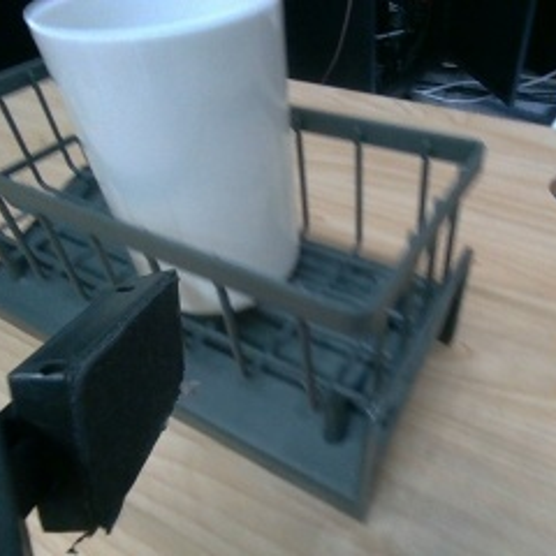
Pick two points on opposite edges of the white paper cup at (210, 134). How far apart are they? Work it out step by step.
Actual span ≈ 6.1 cm
Opposite edges: (84, 144), (287, 129)
Apparent span = √((287 - 84)² + (144 - 129)²) = 204 px
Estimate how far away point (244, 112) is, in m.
0.144
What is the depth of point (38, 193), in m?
0.160
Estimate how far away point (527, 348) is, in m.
0.233
